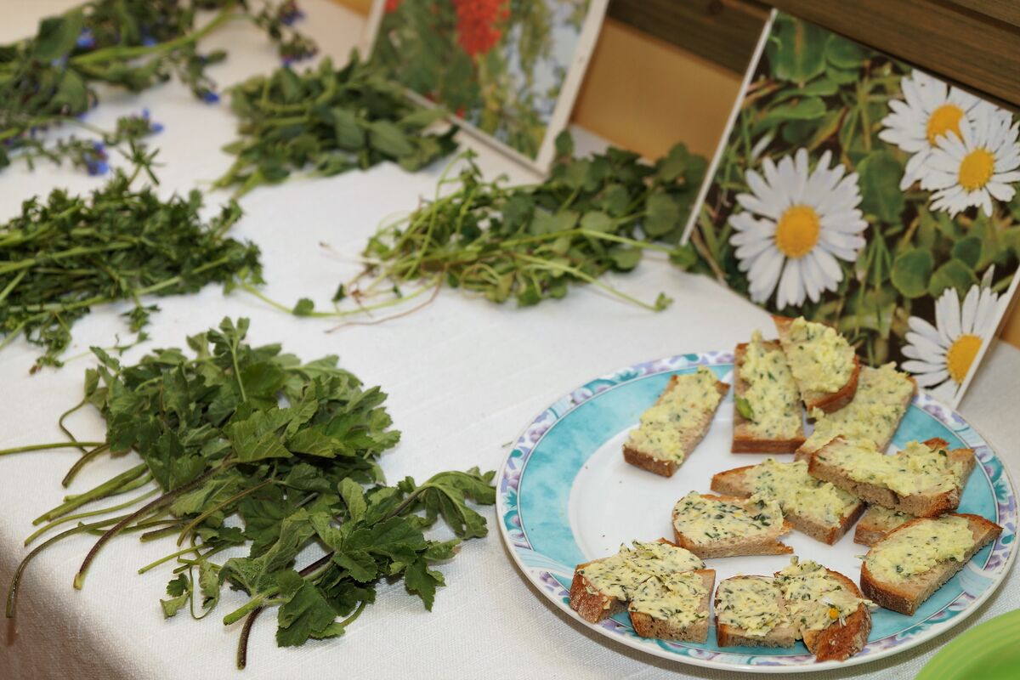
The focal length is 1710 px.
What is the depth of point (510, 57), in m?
1.352
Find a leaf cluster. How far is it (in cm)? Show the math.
Location: (269, 481)
Endpoints: (86, 399), (444, 558)
Size in pixels = √((444 - 86)² + (558 - 399)²) = 392 px
Physical size ≈ 22.3 cm
Distance = focal length · physical size / size in pixels = 1710 · 22.3 / 392 = 97.3 cm
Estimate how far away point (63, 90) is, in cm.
138.3
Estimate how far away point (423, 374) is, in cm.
111.2
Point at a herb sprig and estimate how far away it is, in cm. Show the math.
Location: (536, 230)
Endpoints: (341, 289), (695, 190)
Size in pixels = √((695 - 341)² + (289 - 190)²) = 368 px
Physical size ≈ 26.3 cm
Distance = focal length · physical size / size in pixels = 1710 · 26.3 / 368 = 122.2 cm
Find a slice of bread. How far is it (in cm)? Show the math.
Location: (881, 485)
Endpoints: (807, 463), (960, 491)
Size in pixels = √((960 - 807)² + (491 - 463)²) = 156 px
Physical size ≈ 8.8 cm
Distance = focal length · physical size / size in pixels = 1710 · 8.8 / 156 = 96.5 cm
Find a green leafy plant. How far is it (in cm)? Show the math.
Location: (328, 126)
Endpoints: (239, 129), (453, 127)
Size in pixels = √((453 - 239)² + (129 - 127)²) = 214 px
Physical size ≈ 16.9 cm
Distance = focal length · physical size / size in pixels = 1710 · 16.9 / 214 = 135.0 cm
